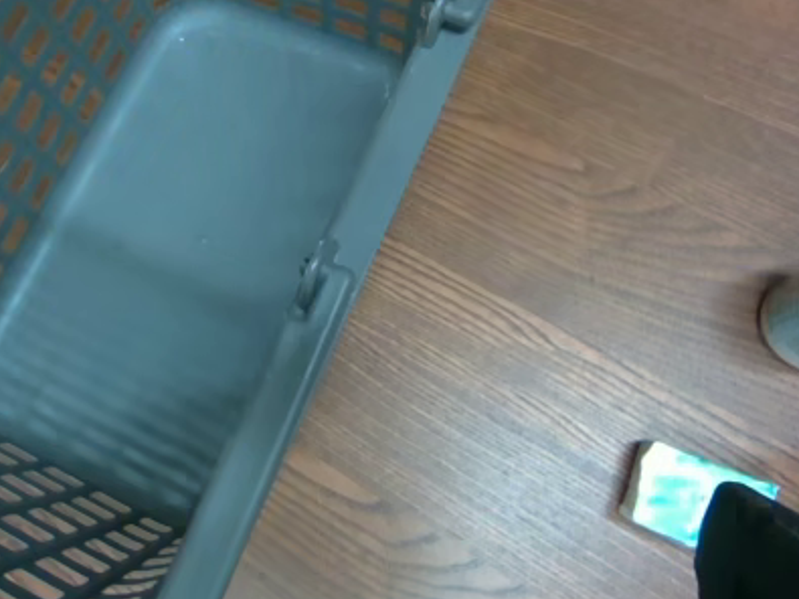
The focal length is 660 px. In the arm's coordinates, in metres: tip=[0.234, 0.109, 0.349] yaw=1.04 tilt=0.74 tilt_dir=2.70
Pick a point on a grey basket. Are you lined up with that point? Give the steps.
Grey basket: pixel (199, 166)
Where the gripper would land if it went straight down: (355, 490)
Error right in the picture ~ -0.114 m
Error up in the picture ~ 0.228 m
Picture right, in the arm's axes = (cos(yaw), sin(yaw)) = (cos(1.04), sin(1.04)) = (0.506, 0.862)
Picture up, in the arm's axes = (-sin(yaw), cos(yaw)) = (-0.862, 0.506)
Move = error right * picture right + error up * picture up = -0.114 * (0.506, 0.862) + 0.228 * (-0.862, 0.506) = (-0.254, 0.017) m
Target = tip + move = (0.234, 0.109) + (-0.254, 0.017) = (-0.020, 0.126) m
Distance to move = sqrt((-0.254)**2 + 0.017**2) = 0.255 m
Lined up (within 0.02 m)? 0.255 >= 0.02, so no
